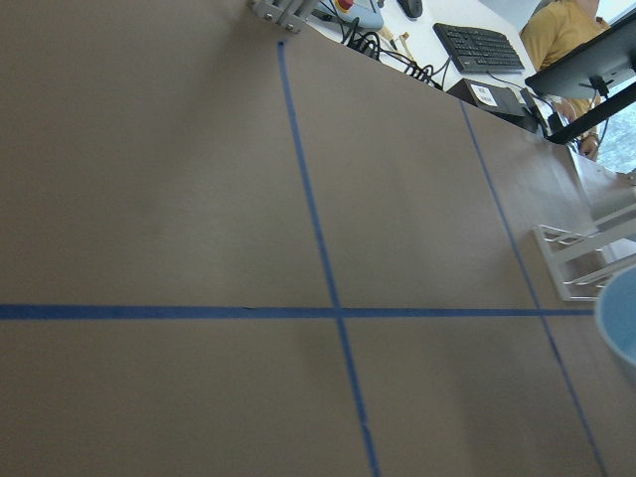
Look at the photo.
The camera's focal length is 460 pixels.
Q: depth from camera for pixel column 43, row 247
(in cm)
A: Roughly 31.8 cm.
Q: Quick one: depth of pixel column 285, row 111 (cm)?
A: 53.2 cm.
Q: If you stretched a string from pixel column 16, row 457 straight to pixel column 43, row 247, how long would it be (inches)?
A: About 5.2 in, straight-line.
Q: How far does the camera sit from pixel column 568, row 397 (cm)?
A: It's about 63.6 cm away.
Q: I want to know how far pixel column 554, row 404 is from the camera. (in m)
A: Depth: 0.608 m.
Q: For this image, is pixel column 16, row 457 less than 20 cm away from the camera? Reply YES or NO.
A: NO
